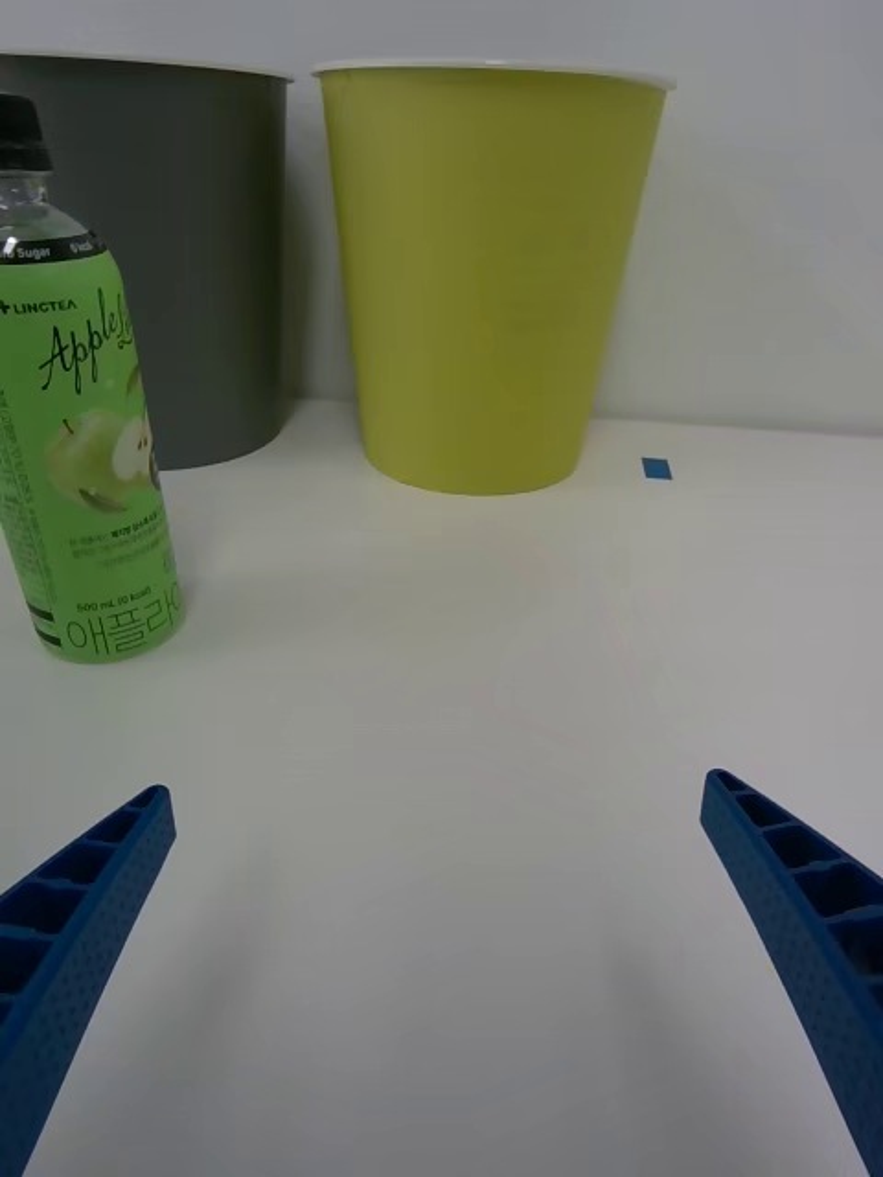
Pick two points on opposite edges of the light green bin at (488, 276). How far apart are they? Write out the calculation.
True size ≈ 23.0 cm
Opposite edges: (484, 494), (492, 64)
Size in the image = √((492 − 484)² + (494 − 64)²) = 430 px
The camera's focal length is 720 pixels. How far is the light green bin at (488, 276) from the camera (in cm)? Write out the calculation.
Distance = focal length × true size / size in the image = 720 × 23.0 / 430 = 38.5 cm
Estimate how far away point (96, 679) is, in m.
0.309
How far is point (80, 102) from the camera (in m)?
0.357
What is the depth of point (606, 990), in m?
0.205
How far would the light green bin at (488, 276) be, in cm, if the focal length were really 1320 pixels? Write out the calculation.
Distance = focal length × true size / size in the image = 1320 × 23.0 / 430 = 70.6 cm
